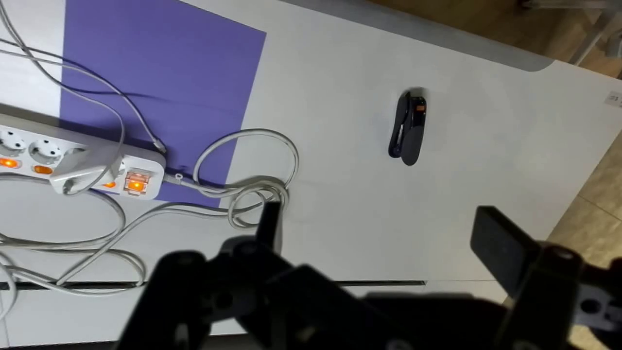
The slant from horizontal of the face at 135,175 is 6°.
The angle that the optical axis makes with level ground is 56°.
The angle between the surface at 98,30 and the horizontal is 1°.
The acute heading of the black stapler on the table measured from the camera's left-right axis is 84°.
